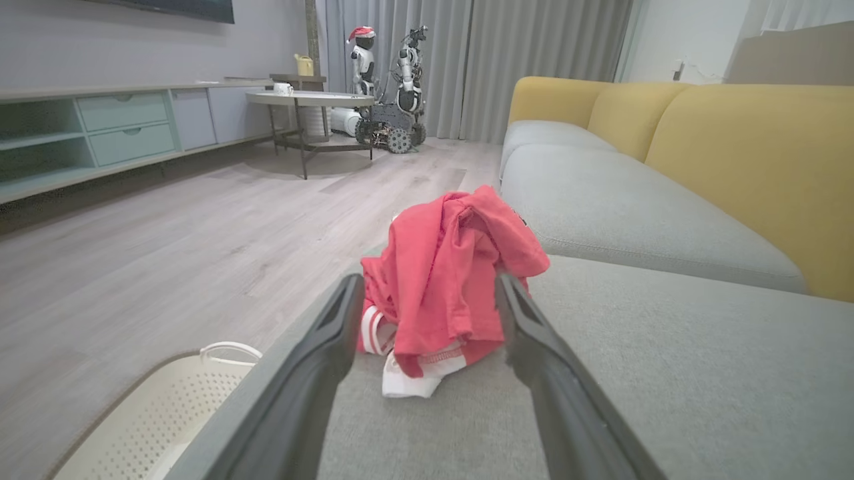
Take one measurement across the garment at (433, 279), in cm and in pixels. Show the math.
True size ≈ 14.0 cm
Endpoints: (392, 221), (487, 354)
Size in pixels = √((487 - 392)² + (354 - 221)²) = 163 px
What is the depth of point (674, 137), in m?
1.246
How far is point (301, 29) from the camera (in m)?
2.969
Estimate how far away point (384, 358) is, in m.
0.292
